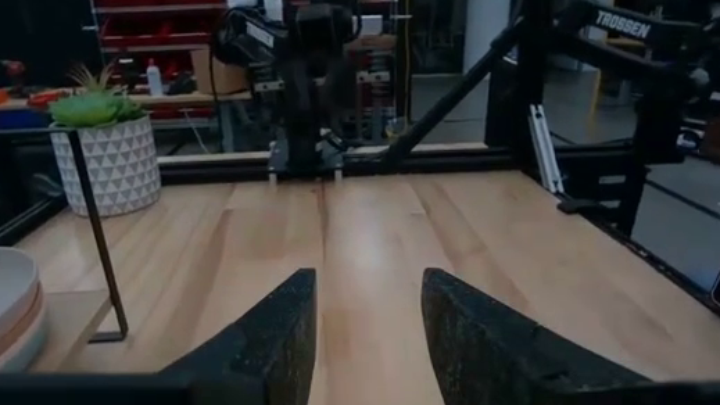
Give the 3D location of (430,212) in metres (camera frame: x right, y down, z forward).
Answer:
(0.095, 0.015, 0.618)

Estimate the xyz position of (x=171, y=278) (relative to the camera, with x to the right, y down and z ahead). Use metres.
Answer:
(-0.199, 0.080, 0.461)

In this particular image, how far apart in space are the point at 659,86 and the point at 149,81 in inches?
106.70

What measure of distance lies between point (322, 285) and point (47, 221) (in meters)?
0.431

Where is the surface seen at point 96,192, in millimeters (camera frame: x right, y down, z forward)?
(-364, -14, 598)

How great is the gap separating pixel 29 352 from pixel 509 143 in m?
0.719

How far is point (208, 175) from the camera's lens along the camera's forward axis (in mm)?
745

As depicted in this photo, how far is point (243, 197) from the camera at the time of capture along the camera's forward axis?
678 mm

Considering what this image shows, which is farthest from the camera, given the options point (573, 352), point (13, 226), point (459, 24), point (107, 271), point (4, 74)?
point (459, 24)

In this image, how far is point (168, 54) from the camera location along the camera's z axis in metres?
3.490

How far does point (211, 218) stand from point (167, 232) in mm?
63

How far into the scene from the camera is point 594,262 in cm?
48.4

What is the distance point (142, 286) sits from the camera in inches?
17.58

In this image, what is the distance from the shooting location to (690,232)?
2.389 meters

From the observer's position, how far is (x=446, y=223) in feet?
1.912

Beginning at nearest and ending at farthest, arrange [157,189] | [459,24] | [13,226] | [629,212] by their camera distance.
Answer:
[13,226]
[157,189]
[629,212]
[459,24]

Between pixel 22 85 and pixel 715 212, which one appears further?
pixel 22 85

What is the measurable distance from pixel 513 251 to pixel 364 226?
18.1cm

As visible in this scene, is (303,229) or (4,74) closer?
(303,229)

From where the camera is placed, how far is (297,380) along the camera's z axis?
79 mm

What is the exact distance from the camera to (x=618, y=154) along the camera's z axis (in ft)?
2.499

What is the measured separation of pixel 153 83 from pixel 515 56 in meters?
2.510

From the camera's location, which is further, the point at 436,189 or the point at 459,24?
the point at 459,24
